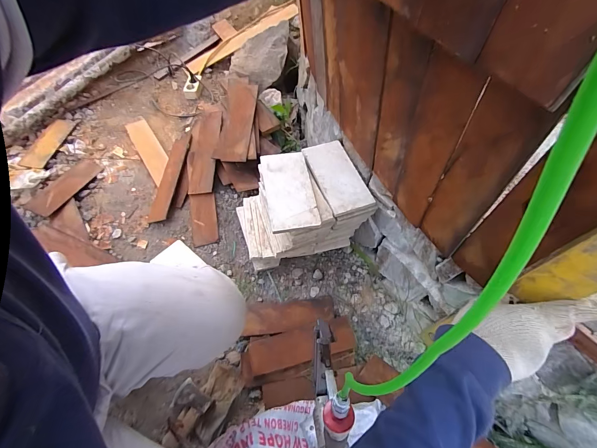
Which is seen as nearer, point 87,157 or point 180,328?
point 180,328

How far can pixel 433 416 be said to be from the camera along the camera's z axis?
0.971 ft

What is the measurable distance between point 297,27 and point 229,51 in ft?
1.205

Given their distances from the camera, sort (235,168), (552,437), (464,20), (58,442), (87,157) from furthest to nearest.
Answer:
1. (87,157)
2. (235,168)
3. (552,437)
4. (464,20)
5. (58,442)

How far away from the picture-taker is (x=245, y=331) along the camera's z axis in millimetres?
749

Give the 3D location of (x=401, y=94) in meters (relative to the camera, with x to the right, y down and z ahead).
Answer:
(0.148, -0.186, 0.437)

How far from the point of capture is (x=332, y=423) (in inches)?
16.21

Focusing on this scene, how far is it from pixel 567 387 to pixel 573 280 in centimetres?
30.3

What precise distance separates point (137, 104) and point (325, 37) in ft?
3.123

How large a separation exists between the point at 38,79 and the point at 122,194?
617 millimetres

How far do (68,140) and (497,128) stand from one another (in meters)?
1.319

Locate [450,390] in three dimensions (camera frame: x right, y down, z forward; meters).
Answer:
(0.154, 0.169, 0.309)

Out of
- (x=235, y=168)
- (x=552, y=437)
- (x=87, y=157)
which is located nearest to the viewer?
(x=552, y=437)

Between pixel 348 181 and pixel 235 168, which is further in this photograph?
pixel 235 168

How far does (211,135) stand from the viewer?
1.048 metres

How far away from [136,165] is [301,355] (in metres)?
0.853

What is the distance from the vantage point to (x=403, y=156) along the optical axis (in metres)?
0.514

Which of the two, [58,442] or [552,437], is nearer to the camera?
[58,442]

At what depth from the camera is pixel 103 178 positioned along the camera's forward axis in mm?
1029

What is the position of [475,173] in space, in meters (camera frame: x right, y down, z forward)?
(0.222, -0.063, 0.382)

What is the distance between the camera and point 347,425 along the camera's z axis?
0.402 m

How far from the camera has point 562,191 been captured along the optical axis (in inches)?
4.15

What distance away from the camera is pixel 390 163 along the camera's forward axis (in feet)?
1.827
